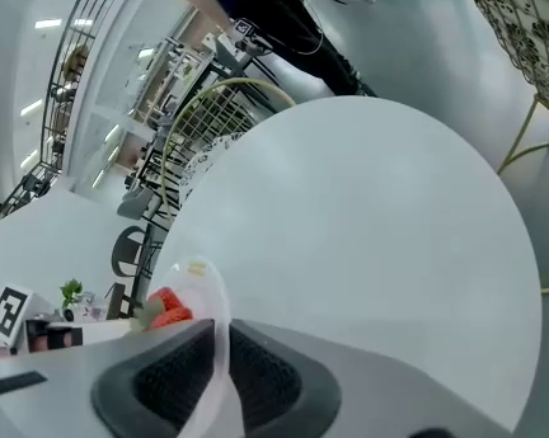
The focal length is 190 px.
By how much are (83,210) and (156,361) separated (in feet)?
12.881

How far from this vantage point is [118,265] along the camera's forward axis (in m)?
1.533

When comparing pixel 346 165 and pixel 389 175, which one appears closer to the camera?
pixel 389 175

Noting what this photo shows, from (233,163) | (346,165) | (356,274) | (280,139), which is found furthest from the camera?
(233,163)

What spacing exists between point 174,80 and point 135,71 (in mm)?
881

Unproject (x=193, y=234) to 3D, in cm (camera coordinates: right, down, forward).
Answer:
(-14.1, 2.6, 31.6)

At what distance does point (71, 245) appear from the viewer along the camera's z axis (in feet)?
6.355

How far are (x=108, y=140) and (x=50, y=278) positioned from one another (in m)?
3.749

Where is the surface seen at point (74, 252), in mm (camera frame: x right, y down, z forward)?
(-3060, 484, 1931)

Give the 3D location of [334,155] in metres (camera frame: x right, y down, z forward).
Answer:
(0.057, -0.059, 0.179)

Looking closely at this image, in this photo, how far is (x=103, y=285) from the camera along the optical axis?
207.2 centimetres

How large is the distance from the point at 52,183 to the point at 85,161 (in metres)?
1.163

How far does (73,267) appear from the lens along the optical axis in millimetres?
1838

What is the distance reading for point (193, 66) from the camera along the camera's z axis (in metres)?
1.622

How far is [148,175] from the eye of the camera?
2.131 meters

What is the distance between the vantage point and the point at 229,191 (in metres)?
0.288

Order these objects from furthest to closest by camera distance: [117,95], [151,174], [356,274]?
[117,95] → [151,174] → [356,274]

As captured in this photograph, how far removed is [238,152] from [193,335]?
0.298 metres

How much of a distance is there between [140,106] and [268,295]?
5064 mm

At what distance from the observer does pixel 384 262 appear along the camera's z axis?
0.118 meters

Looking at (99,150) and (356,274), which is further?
(99,150)

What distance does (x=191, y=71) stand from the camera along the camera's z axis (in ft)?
5.220
